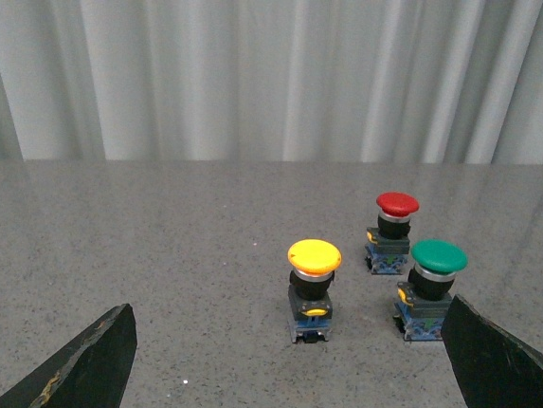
Suppose the yellow cap at <313, 256> is dragged straight away from the green button at <440, 256>. Which way does it move in the camera's view, right or left? Answer: left
Starting at the red-capped button at <397, 204> in the picture, which direction, left or right, leads horizontally to the yellow cap at <313, 256>? Answer: left
